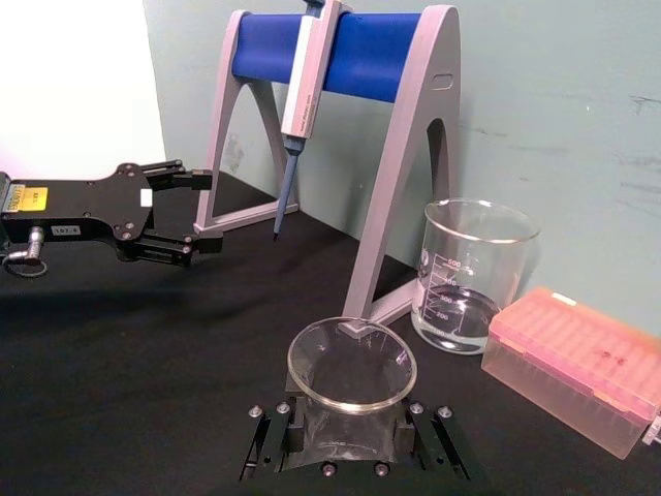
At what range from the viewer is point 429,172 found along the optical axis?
0.451m

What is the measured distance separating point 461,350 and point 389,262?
0.567 feet

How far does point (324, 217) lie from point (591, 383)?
1.344 feet

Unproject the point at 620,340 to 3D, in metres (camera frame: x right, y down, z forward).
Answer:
(0.226, 0.071, 0.311)

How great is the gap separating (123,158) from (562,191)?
96.8 cm

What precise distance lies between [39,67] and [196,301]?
73.5cm

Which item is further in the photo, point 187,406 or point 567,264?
point 567,264

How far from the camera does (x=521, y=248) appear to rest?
318mm

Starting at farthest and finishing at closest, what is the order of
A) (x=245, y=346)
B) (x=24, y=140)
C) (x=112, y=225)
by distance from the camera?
1. (x=24, y=140)
2. (x=245, y=346)
3. (x=112, y=225)

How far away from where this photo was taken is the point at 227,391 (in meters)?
0.314

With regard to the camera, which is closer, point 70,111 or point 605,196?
point 605,196

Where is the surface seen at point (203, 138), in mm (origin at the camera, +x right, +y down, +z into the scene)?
(-260, -230, 852)

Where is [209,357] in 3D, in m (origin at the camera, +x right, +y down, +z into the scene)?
(-0.101, 0.093, 0.346)

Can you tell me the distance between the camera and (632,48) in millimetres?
290

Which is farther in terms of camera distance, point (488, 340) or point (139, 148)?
point (139, 148)

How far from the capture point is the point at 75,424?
281mm

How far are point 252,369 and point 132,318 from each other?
0.138m

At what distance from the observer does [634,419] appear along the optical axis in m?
0.264

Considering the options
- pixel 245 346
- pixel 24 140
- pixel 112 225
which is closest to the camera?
pixel 112 225

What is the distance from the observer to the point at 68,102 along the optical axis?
87.2 cm

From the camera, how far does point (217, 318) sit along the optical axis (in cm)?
39.4

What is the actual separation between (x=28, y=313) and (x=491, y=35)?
1.648ft

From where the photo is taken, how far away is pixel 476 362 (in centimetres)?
35.8
